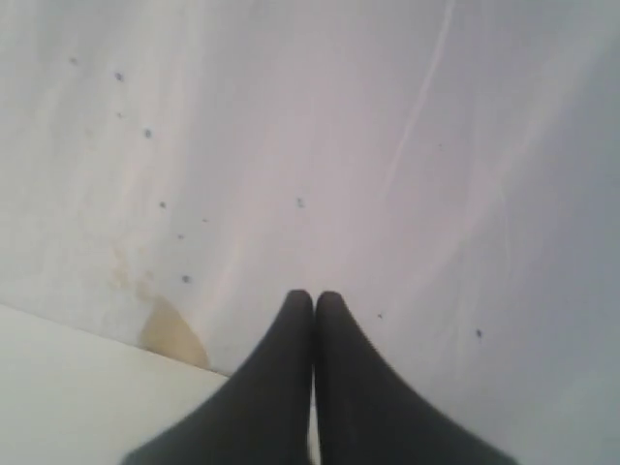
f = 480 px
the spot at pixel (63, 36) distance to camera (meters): 0.53
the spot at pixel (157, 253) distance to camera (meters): 0.59
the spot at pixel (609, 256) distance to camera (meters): 0.39
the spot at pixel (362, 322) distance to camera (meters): 0.50
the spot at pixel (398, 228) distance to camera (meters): 0.45
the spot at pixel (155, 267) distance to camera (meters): 0.60
